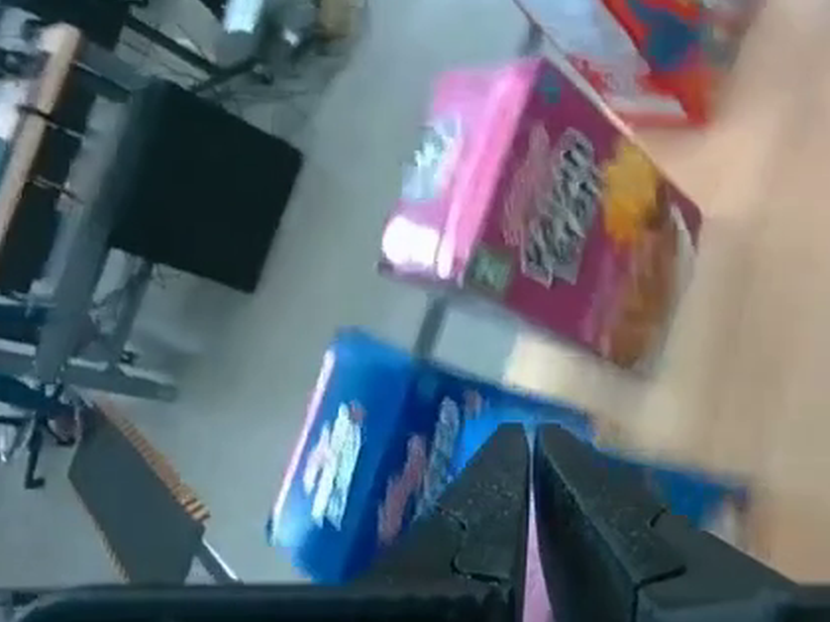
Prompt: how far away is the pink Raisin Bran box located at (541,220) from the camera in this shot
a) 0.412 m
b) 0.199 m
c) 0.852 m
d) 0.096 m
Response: b) 0.199 m

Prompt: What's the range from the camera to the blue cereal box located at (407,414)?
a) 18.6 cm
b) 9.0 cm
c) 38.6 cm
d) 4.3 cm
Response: a) 18.6 cm

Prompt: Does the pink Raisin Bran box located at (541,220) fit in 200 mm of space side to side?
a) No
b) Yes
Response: b) Yes

